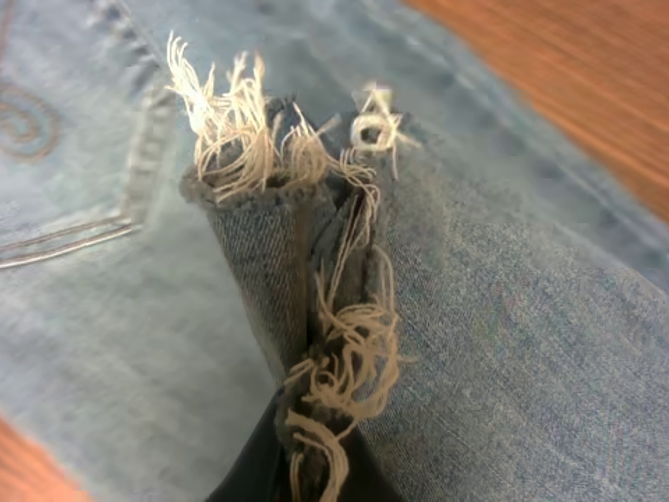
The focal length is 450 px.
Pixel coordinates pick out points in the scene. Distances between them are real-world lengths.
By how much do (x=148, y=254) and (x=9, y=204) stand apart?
2.54 inches

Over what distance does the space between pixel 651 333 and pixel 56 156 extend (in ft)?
0.842

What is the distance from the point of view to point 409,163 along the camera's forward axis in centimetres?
18.6

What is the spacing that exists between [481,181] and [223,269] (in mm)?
113

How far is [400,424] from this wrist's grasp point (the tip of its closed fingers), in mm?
95

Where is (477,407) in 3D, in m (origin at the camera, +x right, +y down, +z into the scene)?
(0.056, 0.061, 0.181)

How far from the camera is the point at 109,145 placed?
0.188 metres

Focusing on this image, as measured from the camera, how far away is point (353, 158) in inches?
7.27

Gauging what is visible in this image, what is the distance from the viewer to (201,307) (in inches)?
7.32

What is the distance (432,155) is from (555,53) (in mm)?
73

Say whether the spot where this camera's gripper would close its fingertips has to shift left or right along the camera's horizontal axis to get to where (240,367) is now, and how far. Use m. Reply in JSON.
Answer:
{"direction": "left", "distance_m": 0.033}

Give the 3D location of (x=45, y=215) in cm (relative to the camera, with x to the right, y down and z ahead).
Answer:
(-12.4, -1.5, 18.4)

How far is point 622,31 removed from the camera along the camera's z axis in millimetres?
204

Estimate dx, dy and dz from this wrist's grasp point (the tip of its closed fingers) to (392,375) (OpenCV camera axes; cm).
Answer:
(2.9, 1.5, 8.5)

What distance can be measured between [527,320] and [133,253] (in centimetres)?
16.4

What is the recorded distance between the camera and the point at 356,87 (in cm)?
19.5

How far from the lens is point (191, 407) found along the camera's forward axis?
0.183 m

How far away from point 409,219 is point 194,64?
11.3cm

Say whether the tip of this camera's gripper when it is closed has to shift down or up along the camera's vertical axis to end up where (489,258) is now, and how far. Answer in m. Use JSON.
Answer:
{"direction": "up", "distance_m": 0.031}

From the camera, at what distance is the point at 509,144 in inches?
7.78

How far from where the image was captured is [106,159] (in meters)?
0.187

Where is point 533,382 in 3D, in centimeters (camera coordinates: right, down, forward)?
(7.8, 5.2, 18.4)
